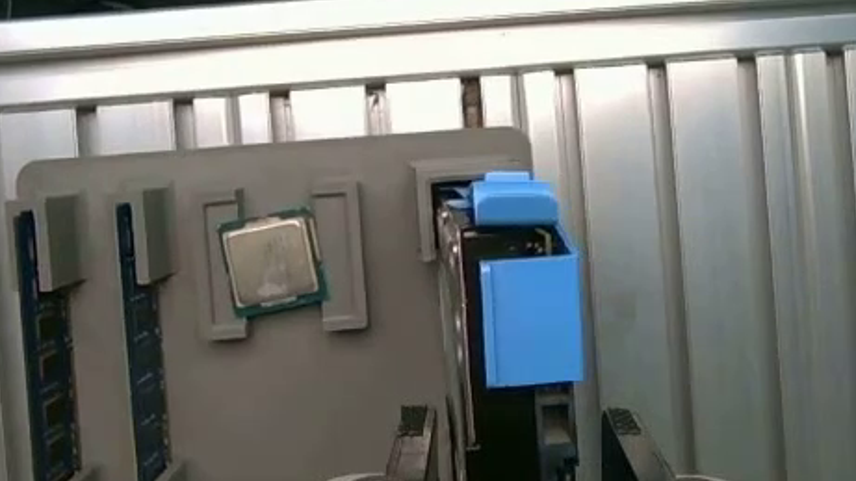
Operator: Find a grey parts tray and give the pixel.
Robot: (348,422)
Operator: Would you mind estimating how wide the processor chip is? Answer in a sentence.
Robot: The estimated width of the processor chip is 3.7 centimeters.
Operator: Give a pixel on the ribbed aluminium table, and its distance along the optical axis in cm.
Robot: (808,255), 31.7 centimeters
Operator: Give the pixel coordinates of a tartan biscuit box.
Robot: I can't tell, because I don't see any tartan biscuit box.
